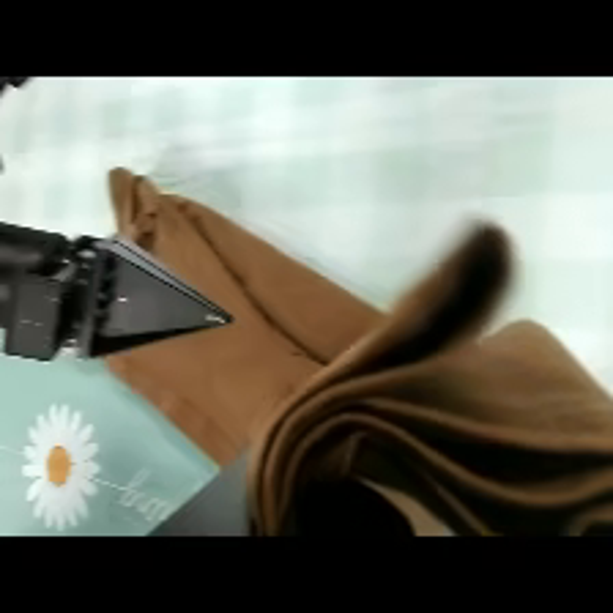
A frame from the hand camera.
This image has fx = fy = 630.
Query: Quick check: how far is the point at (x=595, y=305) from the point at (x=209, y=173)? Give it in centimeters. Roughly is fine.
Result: About 32 cm, straight-line.
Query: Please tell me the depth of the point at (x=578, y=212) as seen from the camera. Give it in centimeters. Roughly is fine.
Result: I'd estimate 37 cm.
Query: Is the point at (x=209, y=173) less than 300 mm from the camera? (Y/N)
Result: N
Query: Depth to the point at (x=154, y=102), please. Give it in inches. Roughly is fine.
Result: It's about 23 in away.
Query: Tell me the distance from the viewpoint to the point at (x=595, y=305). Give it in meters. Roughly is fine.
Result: Close to 0.36 m.
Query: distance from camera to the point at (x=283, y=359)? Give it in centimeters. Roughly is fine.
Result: The point at (x=283, y=359) sits about 46 cm away.
